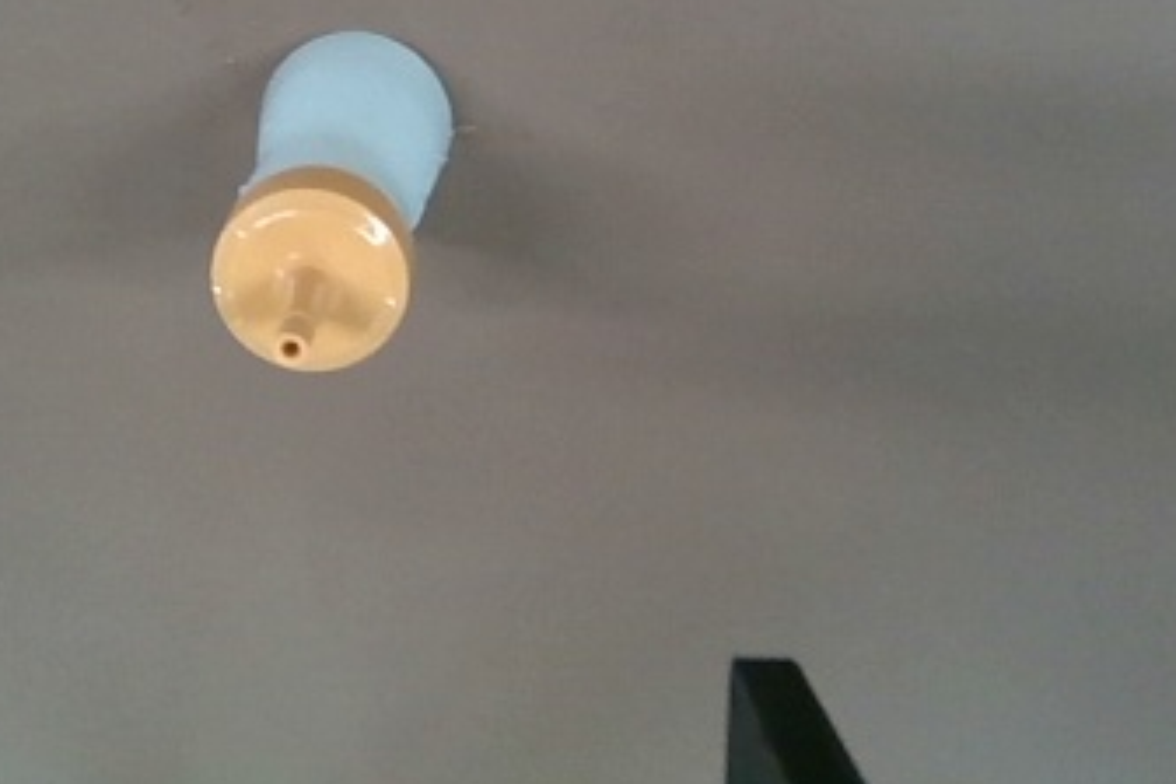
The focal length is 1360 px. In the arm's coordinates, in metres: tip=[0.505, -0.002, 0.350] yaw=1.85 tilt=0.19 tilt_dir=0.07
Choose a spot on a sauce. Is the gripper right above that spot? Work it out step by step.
Sauce: pixel (327, 229)
Spot straight below the gripper: (428, 76)
Error right in the picture: about -0.022 m
Error up in the picture: about -0.009 m
Picture right, in the arm's axes = (cos(yaw), sin(yaw)) = (cos(1.85), sin(1.85)) = (-0.276, 0.961)
Picture up, in the arm's axes = (-sin(yaw), cos(yaw)) = (-0.961, -0.276)
Move = error right * picture right + error up * picture up = -0.022 * (-0.276, 0.961) + (-0.009) * (-0.961, -0.276) = (0.015, -0.019) m
Target = tip + move = (0.505, -0.002) + (0.015, -0.019) = (0.520, -0.021) m
Length of the move = sqrt(0.015^2 + (-0.019)^2) = 0.024 m
Lined up (within 0.02 m)? 0.024 >= 0.02, so no
